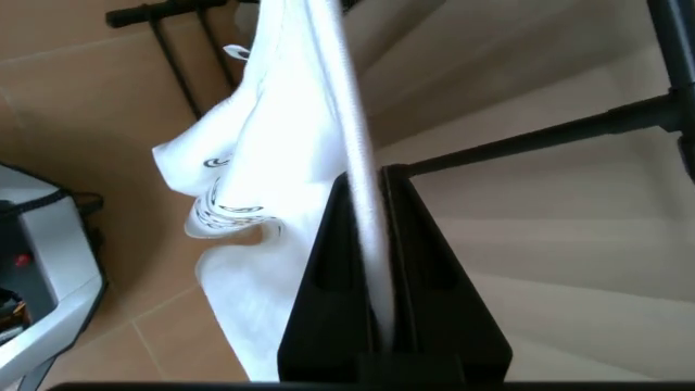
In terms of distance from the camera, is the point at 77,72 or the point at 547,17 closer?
the point at 547,17

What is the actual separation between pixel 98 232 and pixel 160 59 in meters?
0.58

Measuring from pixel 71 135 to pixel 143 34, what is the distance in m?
0.39

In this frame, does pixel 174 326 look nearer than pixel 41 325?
No

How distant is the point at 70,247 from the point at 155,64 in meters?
0.62

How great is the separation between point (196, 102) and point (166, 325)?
0.73m

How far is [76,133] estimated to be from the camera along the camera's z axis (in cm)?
100.4

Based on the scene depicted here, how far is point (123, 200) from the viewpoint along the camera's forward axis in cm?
105.6

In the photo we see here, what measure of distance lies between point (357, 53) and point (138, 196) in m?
0.79

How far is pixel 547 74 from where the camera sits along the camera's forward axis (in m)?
0.54

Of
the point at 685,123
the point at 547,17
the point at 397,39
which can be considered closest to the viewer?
the point at 685,123

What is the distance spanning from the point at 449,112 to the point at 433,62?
11.1 centimetres

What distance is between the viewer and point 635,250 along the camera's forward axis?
561mm

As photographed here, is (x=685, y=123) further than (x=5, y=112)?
No

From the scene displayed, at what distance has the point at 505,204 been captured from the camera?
769 millimetres

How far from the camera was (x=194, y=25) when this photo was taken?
1167 mm

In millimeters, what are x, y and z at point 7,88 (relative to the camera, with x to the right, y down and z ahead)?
(-923, -289, 932)

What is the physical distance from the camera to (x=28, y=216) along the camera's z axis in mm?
805

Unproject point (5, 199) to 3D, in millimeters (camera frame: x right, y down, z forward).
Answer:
(-795, 10, 799)

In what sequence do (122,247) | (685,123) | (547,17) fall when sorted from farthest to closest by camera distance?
1. (122,247)
2. (547,17)
3. (685,123)

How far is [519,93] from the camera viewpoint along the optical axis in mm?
594

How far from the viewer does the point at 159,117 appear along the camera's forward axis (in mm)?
1110

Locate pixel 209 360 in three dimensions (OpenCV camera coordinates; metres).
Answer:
(-0.459, 0.552, 1.154)
